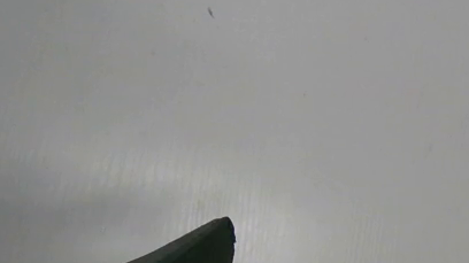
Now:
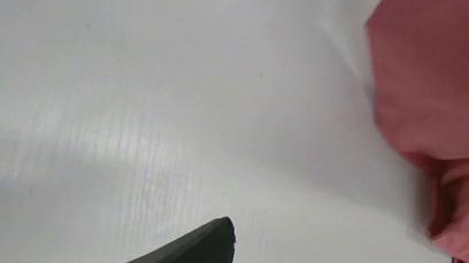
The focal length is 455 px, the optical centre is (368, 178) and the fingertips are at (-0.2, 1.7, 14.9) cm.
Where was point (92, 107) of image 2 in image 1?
[155, 127]
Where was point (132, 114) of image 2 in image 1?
[190, 134]
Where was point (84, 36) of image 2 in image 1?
[149, 63]
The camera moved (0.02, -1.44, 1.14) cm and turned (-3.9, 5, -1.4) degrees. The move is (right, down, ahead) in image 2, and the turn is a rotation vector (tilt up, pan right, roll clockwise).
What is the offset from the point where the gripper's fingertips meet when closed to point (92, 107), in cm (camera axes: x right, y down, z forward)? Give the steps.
Match in image 1: (155, 127)
Lens distortion: small
Without the rotation = (155, 127) rotated by (3.9, -5, 1.4) degrees = (104, 86)
Parallax in y = 86 − 107 = -21 px
Pixels from centre = 86 − 178 = -92 px
Depth = (focal length × move down − pixels from centre × move ahead) / parallax = (455 × (-1.44) − (-92) × 1.14) / (-21) = (-655.2 − (-104.88)) / (-21) = -550.32 / (-21) = 26.2 cm
Right of the camera = (x − centre x) × depth / focal length = (92 − 368) × 26.2 / 455 = -15.9 cm
Down from the camera = (y − centre y) × depth / focal length = (107 − 178) × 26.2 / 455 = -4.1 cm
Offset = (right, down, depth) − fingertips = (-15.9, -4.1, 26.2) − (-0.2, 1.7, 14.9) = (-15.7, -5.8, 11.3) cm
Between the fingers? no
